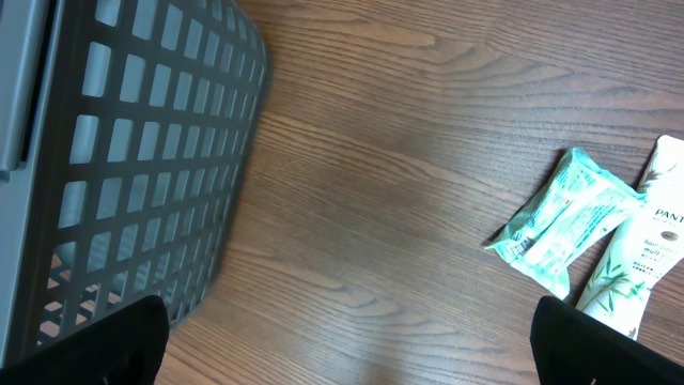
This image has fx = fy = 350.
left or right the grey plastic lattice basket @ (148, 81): left
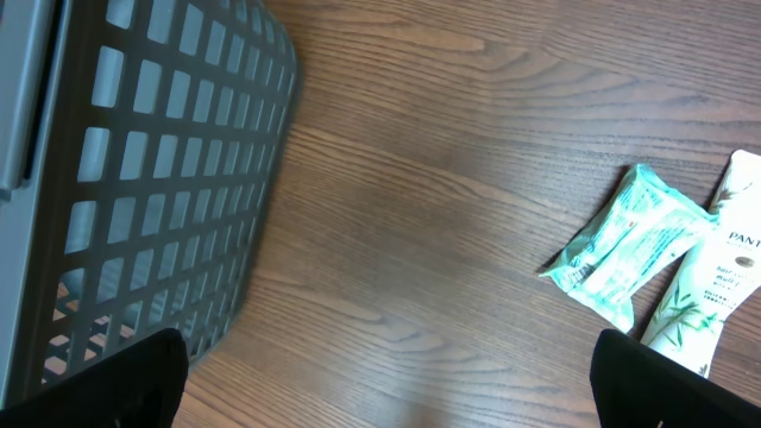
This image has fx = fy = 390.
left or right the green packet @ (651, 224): right
